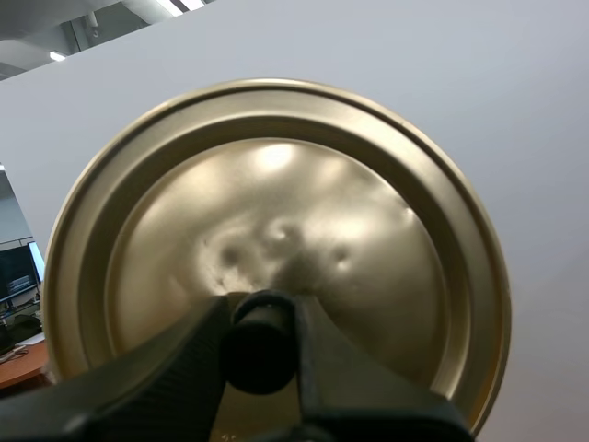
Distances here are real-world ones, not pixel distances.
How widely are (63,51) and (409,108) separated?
3693 mm

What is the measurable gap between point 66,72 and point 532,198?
664 millimetres

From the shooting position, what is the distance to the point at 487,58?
0.446 metres

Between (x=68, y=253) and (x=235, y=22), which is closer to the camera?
(x=68, y=253)

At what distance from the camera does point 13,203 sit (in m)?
3.186

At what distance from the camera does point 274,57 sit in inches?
18.59

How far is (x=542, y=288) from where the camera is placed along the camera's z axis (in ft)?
1.605

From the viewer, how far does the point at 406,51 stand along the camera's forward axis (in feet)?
1.494

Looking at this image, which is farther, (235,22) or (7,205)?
(7,205)

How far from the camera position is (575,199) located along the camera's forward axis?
0.463 m

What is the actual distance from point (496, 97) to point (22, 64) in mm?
3939

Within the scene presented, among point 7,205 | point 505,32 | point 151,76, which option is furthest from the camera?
point 7,205

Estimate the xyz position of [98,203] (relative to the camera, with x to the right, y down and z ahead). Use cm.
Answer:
(-8.5, -0.7, 14.9)

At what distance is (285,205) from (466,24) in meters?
0.434

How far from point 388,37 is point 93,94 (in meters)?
0.413

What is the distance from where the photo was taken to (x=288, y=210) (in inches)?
5.82

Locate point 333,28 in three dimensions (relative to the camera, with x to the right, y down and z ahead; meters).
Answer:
(0.042, -0.247, 0.458)

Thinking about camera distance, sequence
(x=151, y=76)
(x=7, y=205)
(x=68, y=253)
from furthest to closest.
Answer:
(x=7, y=205) > (x=151, y=76) > (x=68, y=253)

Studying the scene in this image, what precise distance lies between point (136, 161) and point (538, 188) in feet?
1.630

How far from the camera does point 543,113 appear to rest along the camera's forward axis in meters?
0.450

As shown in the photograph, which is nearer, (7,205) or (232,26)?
(232,26)

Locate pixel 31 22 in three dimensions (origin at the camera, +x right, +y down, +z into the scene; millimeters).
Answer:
(-1829, -1343, 2414)

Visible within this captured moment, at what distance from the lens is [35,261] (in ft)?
9.406
